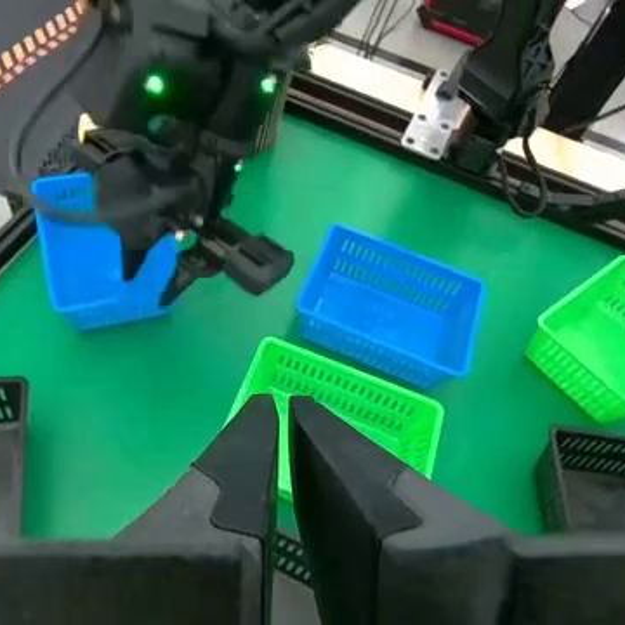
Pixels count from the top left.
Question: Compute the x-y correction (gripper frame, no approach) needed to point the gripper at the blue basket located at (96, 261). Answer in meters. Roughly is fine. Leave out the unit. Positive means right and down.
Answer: -0.14, 0.07

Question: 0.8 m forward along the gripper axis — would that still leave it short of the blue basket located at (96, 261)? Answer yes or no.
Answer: No.

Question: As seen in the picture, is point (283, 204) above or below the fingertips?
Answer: Above.

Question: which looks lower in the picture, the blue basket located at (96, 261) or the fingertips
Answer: The fingertips.

